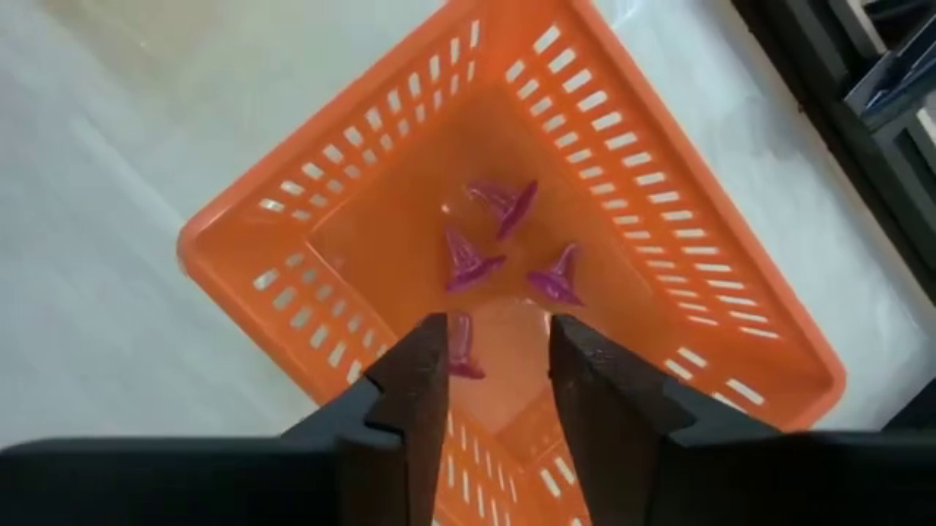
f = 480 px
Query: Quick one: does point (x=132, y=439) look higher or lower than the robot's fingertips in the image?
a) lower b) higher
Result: a)
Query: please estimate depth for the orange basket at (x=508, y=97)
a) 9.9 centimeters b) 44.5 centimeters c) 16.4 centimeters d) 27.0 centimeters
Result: c)
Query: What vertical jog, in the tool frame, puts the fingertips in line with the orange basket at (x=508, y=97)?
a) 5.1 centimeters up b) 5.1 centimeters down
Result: a)
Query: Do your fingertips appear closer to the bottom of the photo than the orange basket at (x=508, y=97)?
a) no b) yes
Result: b)
